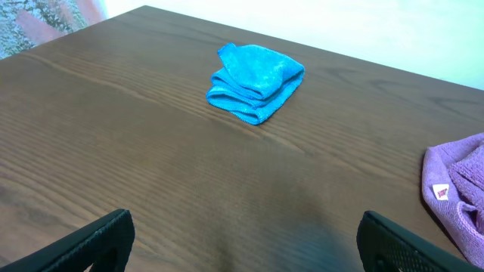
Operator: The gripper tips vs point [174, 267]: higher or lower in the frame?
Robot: In the frame, the gripper tips appear higher than point [174, 267].
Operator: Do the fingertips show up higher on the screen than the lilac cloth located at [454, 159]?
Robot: No.
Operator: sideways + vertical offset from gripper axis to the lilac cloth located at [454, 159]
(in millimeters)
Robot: Move 290 millimeters right and 102 millimeters down.
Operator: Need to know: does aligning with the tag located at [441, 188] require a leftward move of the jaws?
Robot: No.
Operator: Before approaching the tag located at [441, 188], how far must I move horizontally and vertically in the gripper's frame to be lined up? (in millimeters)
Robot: Move 235 millimeters right and 110 millimeters down.
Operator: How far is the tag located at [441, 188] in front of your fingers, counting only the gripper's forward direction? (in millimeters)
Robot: Estimated 162 millimeters.
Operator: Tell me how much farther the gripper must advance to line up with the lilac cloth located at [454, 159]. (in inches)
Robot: 8 inches.
